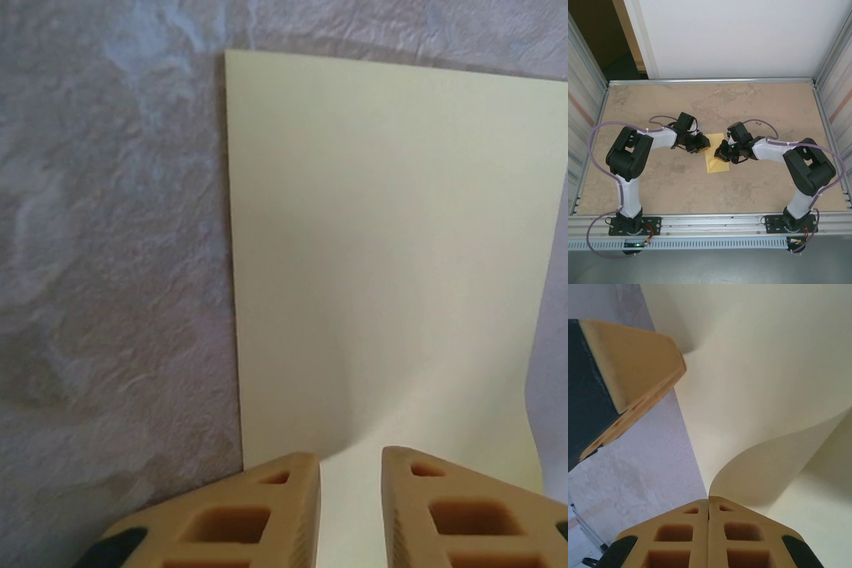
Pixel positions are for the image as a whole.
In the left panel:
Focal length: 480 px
the move, not forward, that aims the claw at the sheet at <384, 248>? Answer in mm.

7 millimetres right, then 41 millimetres up

